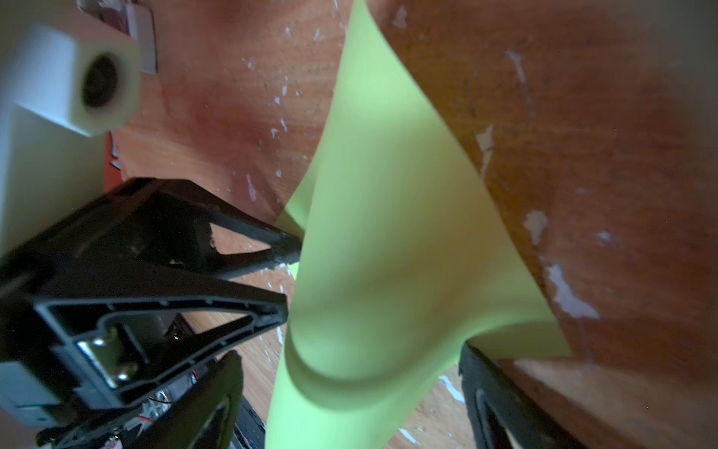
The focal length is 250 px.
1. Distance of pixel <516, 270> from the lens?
~3.2 inches
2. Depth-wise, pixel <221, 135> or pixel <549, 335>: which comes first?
pixel <549, 335>
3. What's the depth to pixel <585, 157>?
~2.6 inches
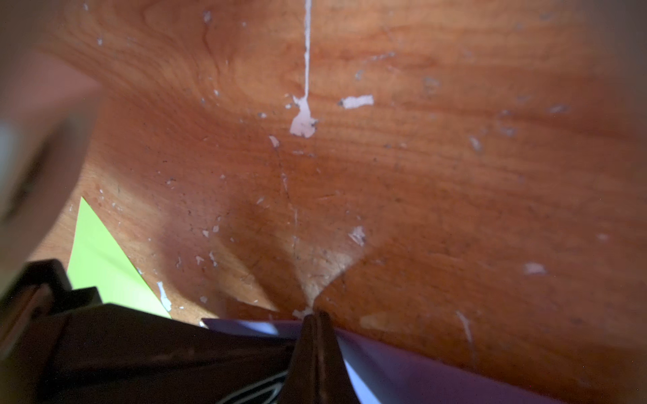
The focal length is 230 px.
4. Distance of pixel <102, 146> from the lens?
~5.5 inches
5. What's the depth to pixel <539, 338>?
~2.6 inches
